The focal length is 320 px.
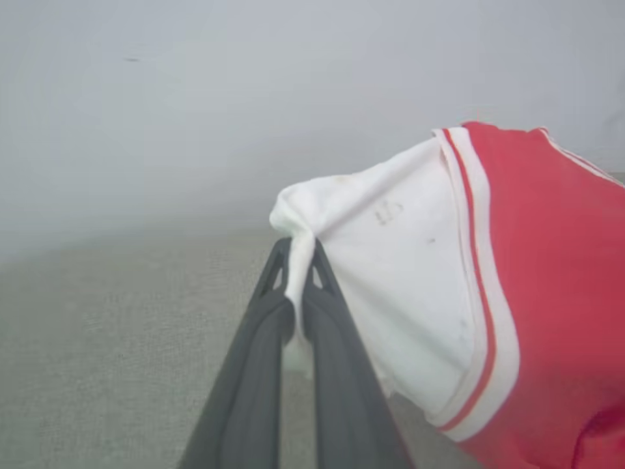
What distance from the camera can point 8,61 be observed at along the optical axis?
1.067 ft

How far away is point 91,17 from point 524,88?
1.949 ft

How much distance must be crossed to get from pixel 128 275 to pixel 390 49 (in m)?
0.416

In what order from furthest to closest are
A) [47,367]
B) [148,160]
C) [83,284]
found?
[148,160] → [83,284] → [47,367]

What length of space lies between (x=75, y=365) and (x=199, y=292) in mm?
113

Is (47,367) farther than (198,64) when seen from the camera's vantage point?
No

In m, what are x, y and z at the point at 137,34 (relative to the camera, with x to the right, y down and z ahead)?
(-0.195, -0.223, 0.338)

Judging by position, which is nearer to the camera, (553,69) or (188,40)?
(188,40)

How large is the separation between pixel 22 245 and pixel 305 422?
0.534m

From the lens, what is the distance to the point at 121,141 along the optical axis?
0.415 meters

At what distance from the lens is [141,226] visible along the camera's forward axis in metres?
0.512

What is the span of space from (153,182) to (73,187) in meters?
0.111

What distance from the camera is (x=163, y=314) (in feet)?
0.958

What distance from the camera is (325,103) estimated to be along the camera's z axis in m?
0.439

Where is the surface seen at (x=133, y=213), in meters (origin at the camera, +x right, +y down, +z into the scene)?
(-0.282, -0.033, 0.494)

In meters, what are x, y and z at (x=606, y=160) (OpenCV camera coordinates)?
(0.615, -0.154, 0.645)

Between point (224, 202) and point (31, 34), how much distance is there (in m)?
0.303

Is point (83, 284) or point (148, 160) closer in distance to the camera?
point (83, 284)

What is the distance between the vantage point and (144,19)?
0.330 metres

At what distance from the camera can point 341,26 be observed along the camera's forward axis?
376mm

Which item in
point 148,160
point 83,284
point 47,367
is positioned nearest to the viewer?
point 47,367

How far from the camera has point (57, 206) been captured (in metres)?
0.459

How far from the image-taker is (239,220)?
0.545 meters
